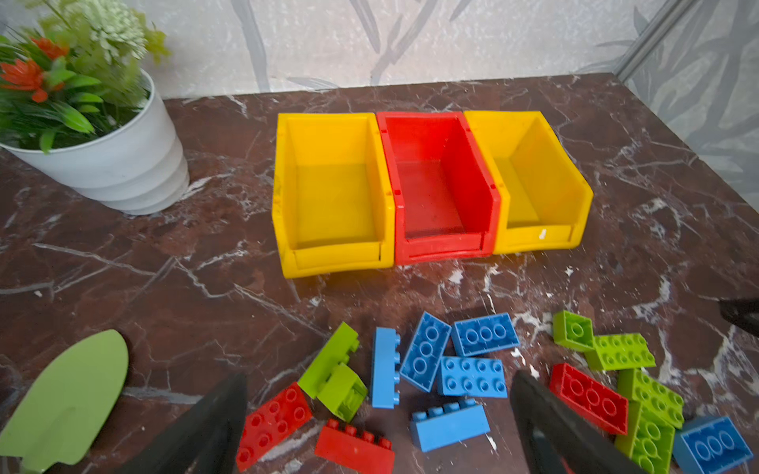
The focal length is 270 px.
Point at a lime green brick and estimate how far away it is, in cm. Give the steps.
Pixel: (620, 351)
Endpoints: (584, 354), (648, 349)
Span in pixels = sqrt((648 - 584)**2 + (354 - 349)**2) = 64 px
Physical span ~ 7.0 cm
Distance from the camera = focal length * physical span / span in pixels = 270 * 7.0 / 64 = 29.5 cm
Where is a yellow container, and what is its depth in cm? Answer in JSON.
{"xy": [333, 206], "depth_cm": 36.0}
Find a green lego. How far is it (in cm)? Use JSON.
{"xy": [341, 344], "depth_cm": 25.2}
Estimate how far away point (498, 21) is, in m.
0.490
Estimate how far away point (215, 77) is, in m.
0.445
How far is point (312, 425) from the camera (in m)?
0.247
